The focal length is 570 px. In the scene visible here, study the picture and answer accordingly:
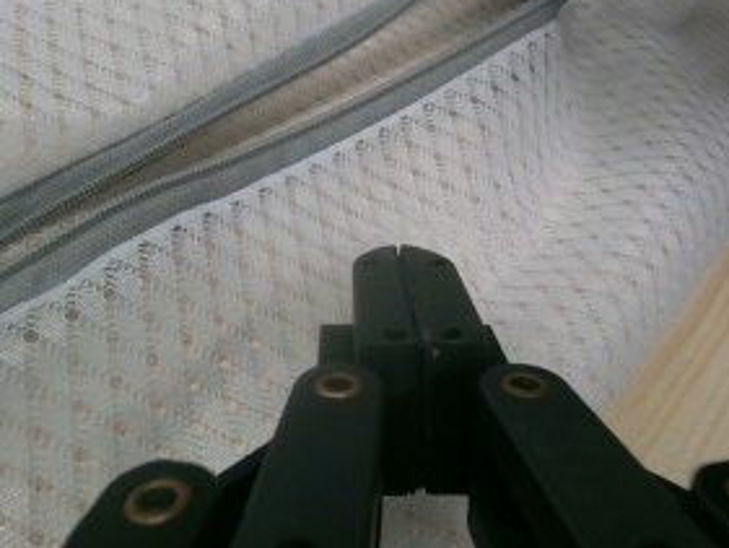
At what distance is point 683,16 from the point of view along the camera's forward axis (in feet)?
0.70

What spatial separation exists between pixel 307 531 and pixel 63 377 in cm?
5.6

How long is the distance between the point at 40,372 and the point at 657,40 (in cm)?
21.3

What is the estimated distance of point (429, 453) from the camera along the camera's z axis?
0.261ft

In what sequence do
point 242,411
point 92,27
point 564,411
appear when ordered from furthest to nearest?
point 92,27, point 242,411, point 564,411

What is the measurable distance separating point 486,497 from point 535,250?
0.08 m

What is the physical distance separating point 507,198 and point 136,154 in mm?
93

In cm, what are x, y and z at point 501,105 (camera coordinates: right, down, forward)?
(3.9, -4.8, 16.2)

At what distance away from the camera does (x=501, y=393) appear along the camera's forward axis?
7.1 centimetres

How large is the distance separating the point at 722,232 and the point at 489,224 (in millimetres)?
70

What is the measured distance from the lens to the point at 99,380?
3.50 inches

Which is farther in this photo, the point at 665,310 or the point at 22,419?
the point at 665,310

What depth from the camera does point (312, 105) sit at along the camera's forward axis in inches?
6.00

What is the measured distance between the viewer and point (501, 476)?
6.9 cm

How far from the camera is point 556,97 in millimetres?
174

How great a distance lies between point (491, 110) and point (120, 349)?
0.12 metres

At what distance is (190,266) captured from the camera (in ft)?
0.33

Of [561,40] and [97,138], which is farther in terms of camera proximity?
[561,40]

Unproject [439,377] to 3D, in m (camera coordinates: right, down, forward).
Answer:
(0.010, 0.014, 0.078)

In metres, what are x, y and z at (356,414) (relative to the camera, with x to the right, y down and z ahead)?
(-0.001, 0.017, 0.067)

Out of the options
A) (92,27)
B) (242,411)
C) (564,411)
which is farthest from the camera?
(92,27)

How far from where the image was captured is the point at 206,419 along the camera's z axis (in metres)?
0.09
